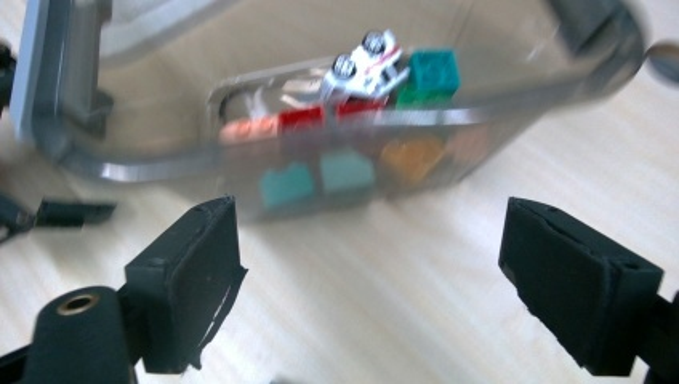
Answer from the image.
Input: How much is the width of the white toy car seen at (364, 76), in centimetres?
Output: Best guess: 3.6 cm.
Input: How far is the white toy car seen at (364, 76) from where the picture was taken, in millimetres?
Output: About 235 mm from the camera.
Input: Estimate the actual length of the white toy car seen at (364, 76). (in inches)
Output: My estimate is 2.4 in.
